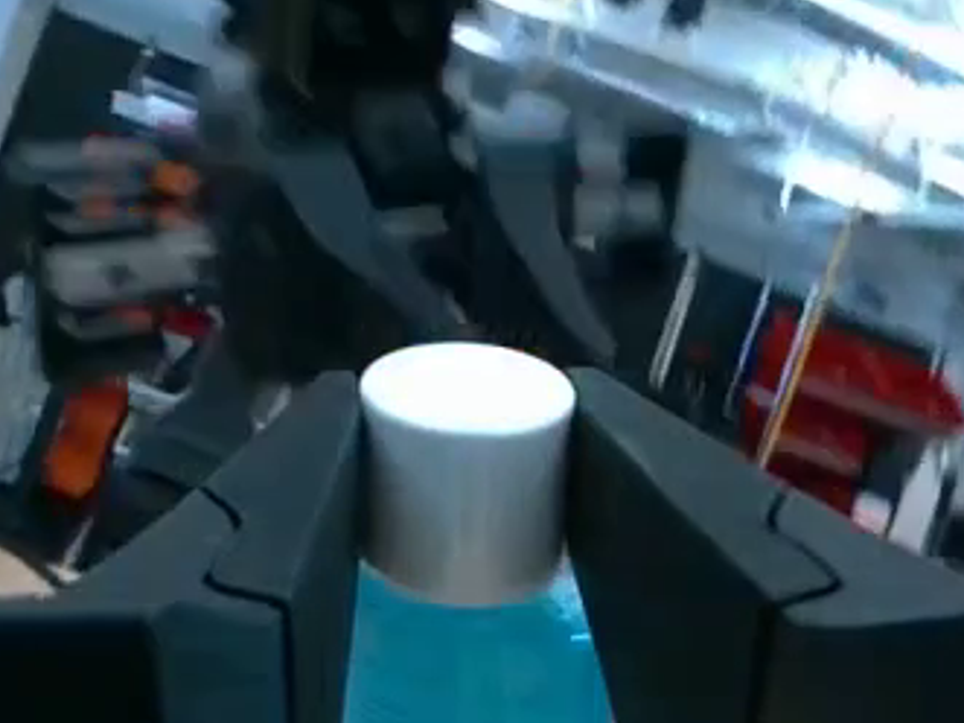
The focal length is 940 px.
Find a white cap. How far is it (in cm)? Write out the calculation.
Location: (467, 403)
Edges: (468, 345), (468, 604)
Apparent span = 604 − 345 = 259 px
Actual span ≈ 2.7 cm
Distance = focal length × actual span / apparent span = 940 × 2.7 / 259 = 9.8 cm
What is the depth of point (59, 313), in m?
0.217
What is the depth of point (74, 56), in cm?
427.3
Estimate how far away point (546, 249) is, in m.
0.215
